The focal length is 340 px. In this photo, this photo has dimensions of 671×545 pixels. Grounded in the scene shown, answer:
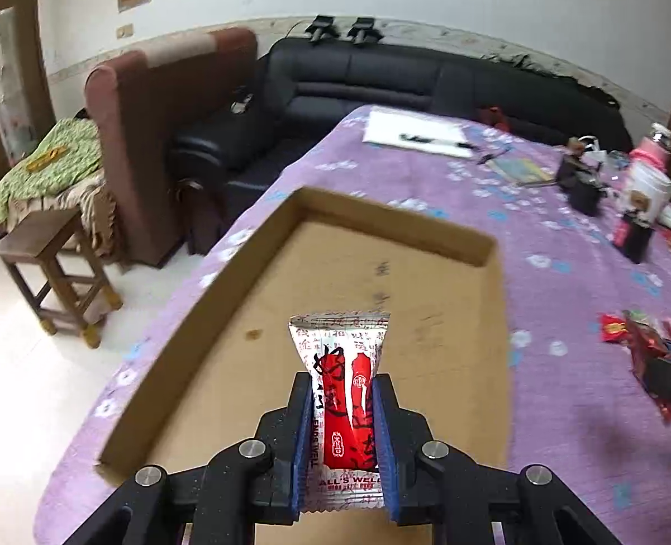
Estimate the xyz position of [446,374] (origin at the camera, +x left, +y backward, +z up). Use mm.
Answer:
(-79, -226, -72)

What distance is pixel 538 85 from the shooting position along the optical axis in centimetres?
118.1

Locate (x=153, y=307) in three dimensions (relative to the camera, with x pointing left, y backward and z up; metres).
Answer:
(0.730, -1.231, -0.130)

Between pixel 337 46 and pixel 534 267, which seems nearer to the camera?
pixel 534 267

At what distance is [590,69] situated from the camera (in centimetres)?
113.8

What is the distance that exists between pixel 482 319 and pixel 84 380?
4.275 feet

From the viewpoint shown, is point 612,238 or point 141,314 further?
point 141,314

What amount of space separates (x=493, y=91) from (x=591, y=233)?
1165mm

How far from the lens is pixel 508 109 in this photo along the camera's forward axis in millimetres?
1252

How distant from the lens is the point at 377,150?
0.513m

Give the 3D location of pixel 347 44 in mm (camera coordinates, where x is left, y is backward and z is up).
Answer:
(-52, -1327, 1052)

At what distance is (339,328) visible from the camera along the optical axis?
0.408ft

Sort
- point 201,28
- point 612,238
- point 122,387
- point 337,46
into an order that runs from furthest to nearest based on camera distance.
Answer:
1. point 201,28
2. point 337,46
3. point 612,238
4. point 122,387

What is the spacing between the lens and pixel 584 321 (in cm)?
27.1

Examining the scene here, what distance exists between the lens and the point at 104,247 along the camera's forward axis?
4.151ft

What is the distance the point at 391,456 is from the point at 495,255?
0.838 feet

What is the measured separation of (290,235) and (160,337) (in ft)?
0.514

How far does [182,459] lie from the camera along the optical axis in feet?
0.554

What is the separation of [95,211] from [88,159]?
1.614 feet

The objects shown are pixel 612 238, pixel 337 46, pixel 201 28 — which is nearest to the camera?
pixel 612 238

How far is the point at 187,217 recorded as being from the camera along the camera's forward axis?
1.363 metres

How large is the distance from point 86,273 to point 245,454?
1.700 meters

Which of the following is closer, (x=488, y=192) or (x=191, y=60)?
(x=488, y=192)
